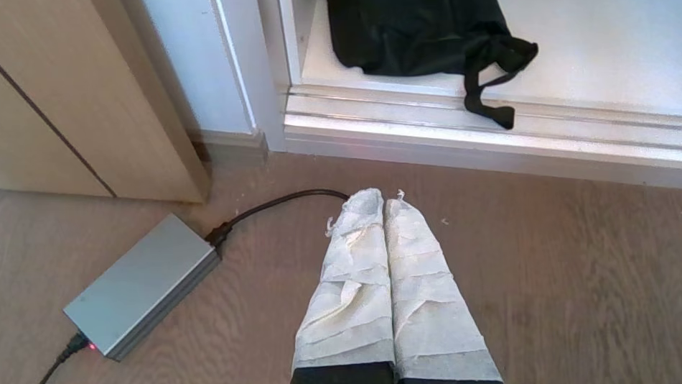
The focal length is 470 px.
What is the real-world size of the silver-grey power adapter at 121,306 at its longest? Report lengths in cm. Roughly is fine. 22 cm.
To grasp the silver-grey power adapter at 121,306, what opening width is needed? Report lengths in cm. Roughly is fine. My estimate is 11 cm.
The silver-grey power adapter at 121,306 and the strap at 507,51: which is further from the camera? My answer is the strap.
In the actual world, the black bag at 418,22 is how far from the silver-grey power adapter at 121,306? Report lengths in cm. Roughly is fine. It comes to 68 cm.
